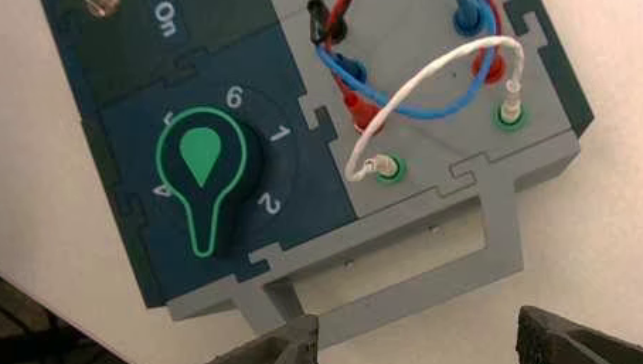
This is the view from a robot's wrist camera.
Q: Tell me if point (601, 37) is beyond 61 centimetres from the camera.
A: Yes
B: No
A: B
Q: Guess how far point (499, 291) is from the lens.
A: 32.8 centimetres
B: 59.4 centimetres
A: A
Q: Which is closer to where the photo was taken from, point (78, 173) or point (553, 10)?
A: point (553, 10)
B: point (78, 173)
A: A
